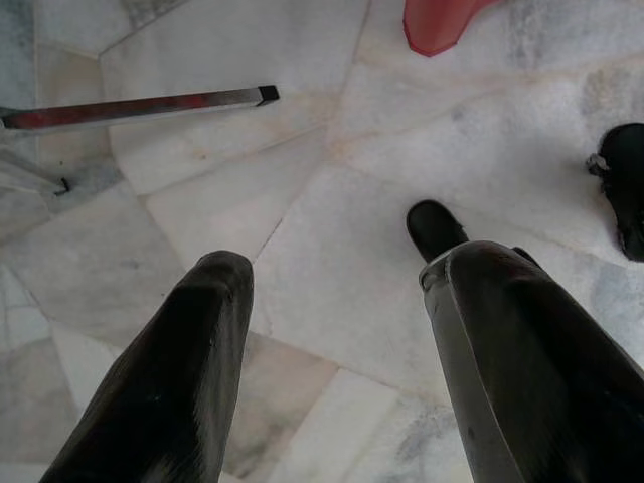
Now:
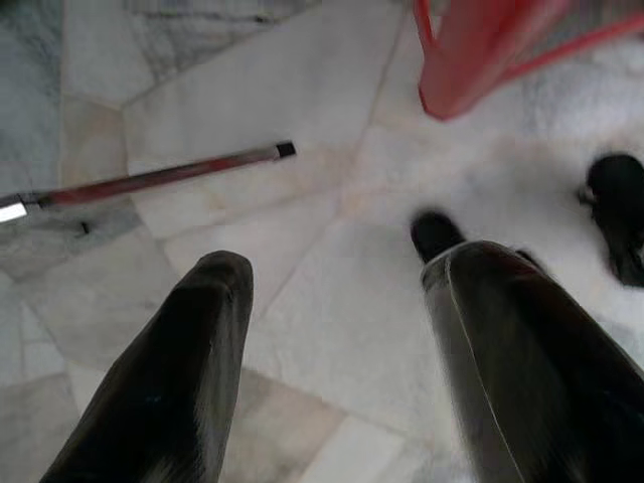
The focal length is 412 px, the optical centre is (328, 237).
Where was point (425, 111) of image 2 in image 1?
[410, 46]
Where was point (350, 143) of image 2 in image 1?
[334, 84]
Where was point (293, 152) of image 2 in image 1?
[276, 96]
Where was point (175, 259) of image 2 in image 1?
[158, 214]
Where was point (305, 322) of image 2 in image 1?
[293, 274]
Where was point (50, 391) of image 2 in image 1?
[37, 359]
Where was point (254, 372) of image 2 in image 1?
hidden
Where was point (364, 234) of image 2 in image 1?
[351, 180]
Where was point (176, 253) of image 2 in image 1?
[159, 207]
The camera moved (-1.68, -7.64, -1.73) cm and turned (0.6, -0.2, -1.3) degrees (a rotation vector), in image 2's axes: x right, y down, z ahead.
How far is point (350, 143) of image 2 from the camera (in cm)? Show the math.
Same point in image 1: (334, 84)
Lens distortion: small
Corrected for the turn = (334, 84) rotated by (-0.6, 0.2, 1.3) degrees = (339, 89)
Disparity in y = 89 - 143 = -54 px
Pixels from centre = 89 - 237 = -148 px
Depth = (focal length * move down - pixels from centre * move ahead) / disparity = (412 * (-7.64) - (-148) * (-1.73)) / (-54) = (-3147.68 - 256.04) / (-54) = -3403.72 / (-54) = 63.0 cm
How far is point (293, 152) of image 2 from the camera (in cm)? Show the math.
Same point in image 1: (276, 96)
Lens distortion: small
Corrected for the turn = (276, 96) rotated by (-0.6, 0.2, 1.3) degrees = (281, 100)
Disparity in y = 100 - 152 = -52 px
Pixels from centre = 100 - 237 = -137 px
Depth = (focal length * move down - pixels from centre * move ahead) / disparity = (412 * (-7.64) - (-137) * (-1.73)) / (-52) = (-3147.68 - 237.01) / (-52) = -3384.69 / (-52) = 65.1 cm
